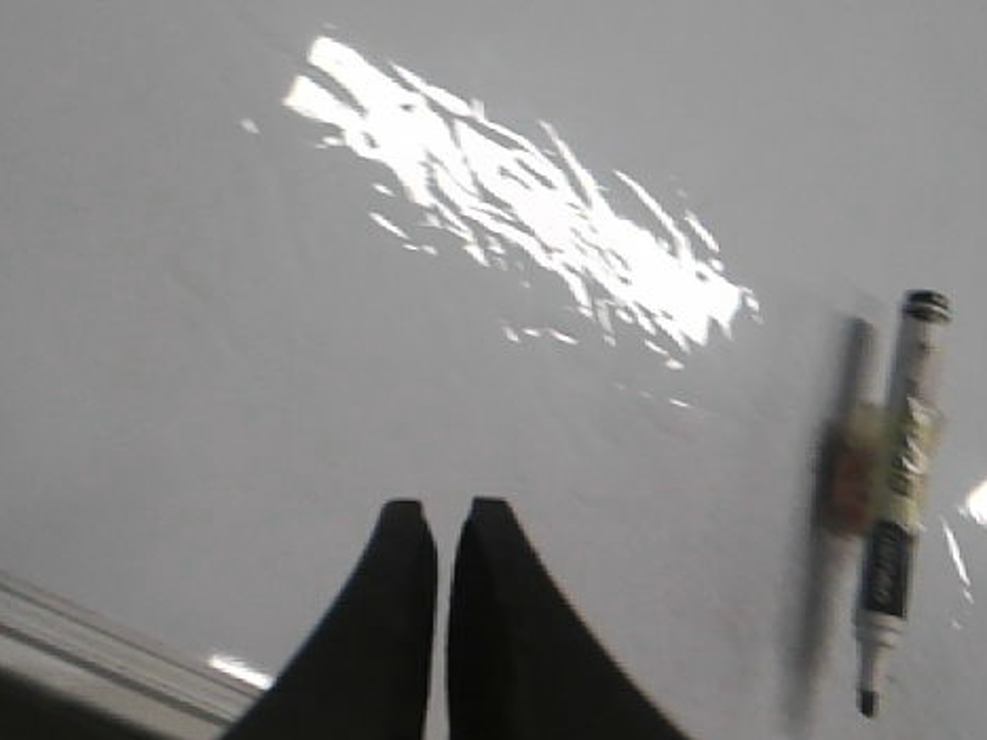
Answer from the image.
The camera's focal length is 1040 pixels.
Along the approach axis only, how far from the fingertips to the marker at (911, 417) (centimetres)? 19.2 cm along the approach axis.
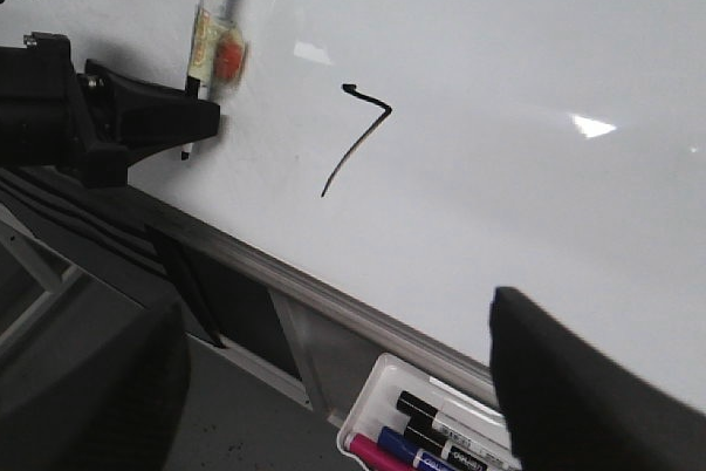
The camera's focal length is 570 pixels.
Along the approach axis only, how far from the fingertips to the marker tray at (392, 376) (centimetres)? 27.7 cm along the approach axis.
